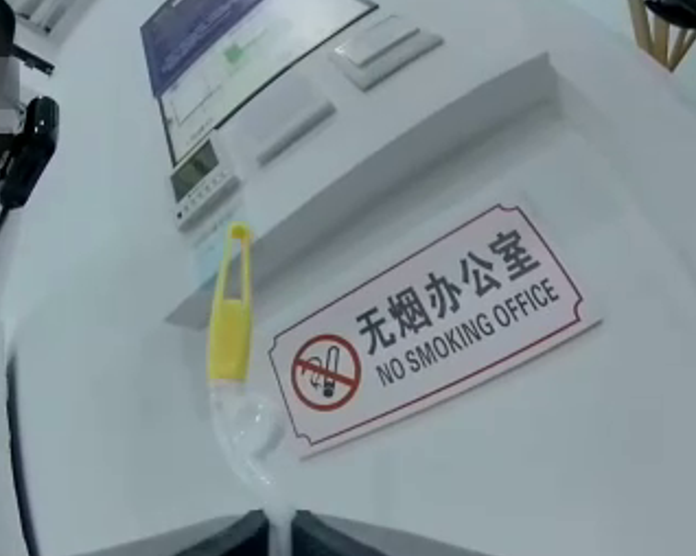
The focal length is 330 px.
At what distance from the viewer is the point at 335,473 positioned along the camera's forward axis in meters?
0.24

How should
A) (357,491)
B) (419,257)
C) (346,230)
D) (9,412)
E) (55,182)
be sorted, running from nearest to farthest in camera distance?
(357,491) < (419,257) < (346,230) < (9,412) < (55,182)

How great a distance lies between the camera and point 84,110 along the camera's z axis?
812mm

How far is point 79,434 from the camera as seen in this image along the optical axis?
36.8 centimetres

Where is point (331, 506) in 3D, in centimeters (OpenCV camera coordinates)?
(-0.7, 18.5, 22.9)

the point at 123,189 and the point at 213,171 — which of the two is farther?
the point at 123,189

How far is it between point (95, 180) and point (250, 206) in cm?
54.9

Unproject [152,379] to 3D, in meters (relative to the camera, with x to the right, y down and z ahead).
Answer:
(-0.241, 0.119, 0.346)

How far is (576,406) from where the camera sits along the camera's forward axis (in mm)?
200

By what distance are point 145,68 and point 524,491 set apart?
85.6 cm

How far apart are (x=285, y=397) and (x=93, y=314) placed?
0.40 m

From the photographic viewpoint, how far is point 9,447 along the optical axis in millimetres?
407

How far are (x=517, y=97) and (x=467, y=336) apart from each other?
0.674 ft

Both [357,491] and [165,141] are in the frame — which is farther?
[165,141]

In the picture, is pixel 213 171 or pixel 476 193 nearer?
pixel 476 193

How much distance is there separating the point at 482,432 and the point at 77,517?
58.6 cm

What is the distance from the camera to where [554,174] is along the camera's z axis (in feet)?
0.85

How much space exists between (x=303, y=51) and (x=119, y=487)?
0.59 metres

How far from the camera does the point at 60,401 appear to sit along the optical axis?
413mm

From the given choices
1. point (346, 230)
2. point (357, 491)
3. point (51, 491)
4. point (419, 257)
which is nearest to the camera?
point (357, 491)

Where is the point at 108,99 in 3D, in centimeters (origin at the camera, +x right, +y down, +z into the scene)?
(-60.7, -52.1, 72.7)

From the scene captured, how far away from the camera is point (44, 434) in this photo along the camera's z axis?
0.41 m

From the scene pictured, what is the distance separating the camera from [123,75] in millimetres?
732
